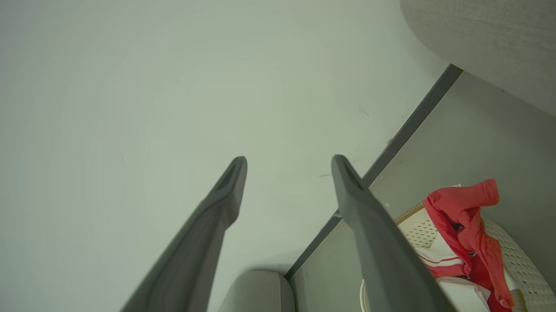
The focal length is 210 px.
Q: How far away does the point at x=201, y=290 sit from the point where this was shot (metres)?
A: ~0.06 metres
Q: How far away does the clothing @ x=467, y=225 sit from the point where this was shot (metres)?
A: ~0.29 metres
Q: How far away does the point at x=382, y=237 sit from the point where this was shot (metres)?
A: ~0.07 metres
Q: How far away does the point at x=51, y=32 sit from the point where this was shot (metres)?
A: ~0.42 metres
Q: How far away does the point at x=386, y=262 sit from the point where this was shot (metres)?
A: ~0.06 metres
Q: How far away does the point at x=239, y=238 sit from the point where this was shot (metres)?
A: ~0.99 metres
